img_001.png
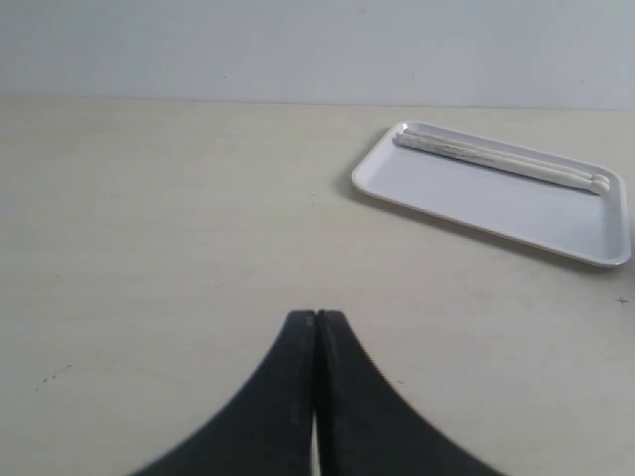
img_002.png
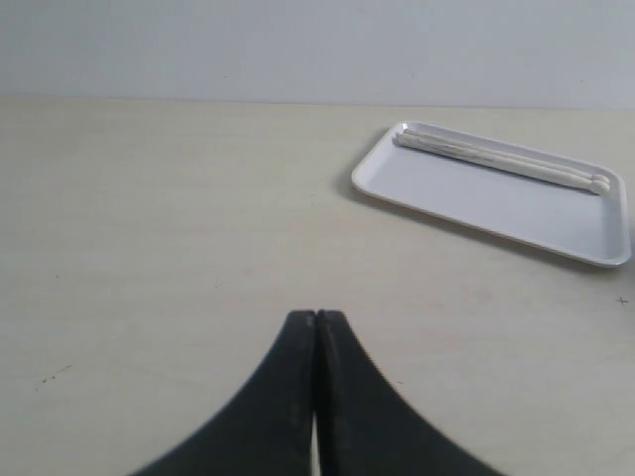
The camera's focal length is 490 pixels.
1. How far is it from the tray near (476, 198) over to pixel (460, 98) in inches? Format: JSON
{"answer_in": 9.8}
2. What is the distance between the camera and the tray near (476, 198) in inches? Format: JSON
{"answer_in": 19.6}
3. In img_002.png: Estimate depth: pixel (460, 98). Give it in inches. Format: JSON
{"answer_in": 27.3}
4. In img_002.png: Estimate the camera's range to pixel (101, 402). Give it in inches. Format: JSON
{"answer_in": 11.4}
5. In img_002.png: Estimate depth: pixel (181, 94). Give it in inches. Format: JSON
{"answer_in": 25.3}
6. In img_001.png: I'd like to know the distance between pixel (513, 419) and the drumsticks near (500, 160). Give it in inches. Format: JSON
{"answer_in": 12.8}
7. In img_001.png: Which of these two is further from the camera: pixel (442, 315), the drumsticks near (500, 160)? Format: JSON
{"answer": "drumsticks near (500, 160)"}
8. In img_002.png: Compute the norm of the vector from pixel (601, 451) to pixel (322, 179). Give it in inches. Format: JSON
{"answer_in": 12.8}
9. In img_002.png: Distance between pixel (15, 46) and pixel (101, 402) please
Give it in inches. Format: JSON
{"answer_in": 19.1}
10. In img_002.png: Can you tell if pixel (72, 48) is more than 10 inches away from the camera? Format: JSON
{"answer": true}
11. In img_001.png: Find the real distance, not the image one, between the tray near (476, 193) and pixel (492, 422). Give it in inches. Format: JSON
{"answer_in": 10.4}
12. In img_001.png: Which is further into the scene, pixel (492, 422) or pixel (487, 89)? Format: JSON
{"answer": "pixel (487, 89)"}
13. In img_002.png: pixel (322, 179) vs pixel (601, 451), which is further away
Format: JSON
{"answer": "pixel (322, 179)"}
